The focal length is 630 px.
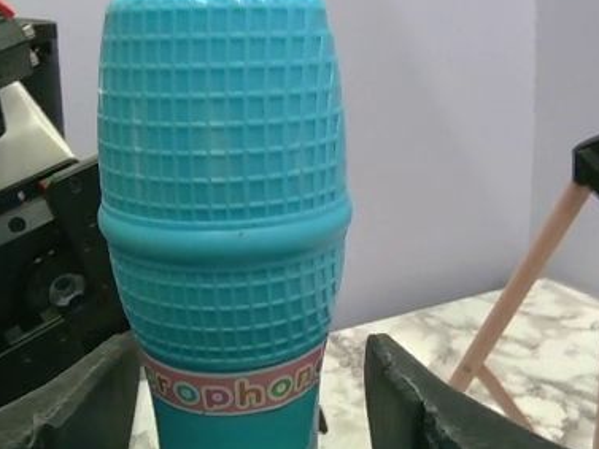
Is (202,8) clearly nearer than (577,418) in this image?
Yes

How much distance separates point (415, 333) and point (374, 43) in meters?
0.369

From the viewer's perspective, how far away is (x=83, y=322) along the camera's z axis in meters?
0.239

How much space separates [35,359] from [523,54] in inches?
32.88

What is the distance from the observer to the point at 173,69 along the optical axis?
0.091 meters

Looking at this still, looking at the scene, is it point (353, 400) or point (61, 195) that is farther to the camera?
point (353, 400)

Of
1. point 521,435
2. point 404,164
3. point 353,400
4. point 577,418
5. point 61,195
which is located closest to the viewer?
point 521,435

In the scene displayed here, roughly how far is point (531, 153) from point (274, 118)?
36.09 inches

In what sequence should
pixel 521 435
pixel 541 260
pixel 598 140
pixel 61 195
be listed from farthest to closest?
pixel 541 260, pixel 598 140, pixel 61 195, pixel 521 435

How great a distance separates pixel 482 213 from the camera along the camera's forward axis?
922 millimetres

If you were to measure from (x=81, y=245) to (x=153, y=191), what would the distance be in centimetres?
14.4

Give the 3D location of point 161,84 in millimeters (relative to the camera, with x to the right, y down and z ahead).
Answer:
(-20, -20, 92)

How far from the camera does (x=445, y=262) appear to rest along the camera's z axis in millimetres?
913

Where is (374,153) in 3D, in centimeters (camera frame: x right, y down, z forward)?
(9.7, -9.3, 82.9)

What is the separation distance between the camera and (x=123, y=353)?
128 mm

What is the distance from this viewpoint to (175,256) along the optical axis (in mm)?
96

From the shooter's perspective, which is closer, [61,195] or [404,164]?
[61,195]

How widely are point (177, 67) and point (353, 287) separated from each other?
0.780 m

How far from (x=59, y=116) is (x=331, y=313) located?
21.9cm

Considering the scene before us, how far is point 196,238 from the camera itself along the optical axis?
0.311 feet

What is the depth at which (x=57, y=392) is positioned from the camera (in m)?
0.103

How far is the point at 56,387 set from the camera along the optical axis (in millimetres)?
106

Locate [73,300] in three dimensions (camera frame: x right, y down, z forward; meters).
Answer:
(-0.088, 0.030, 0.237)
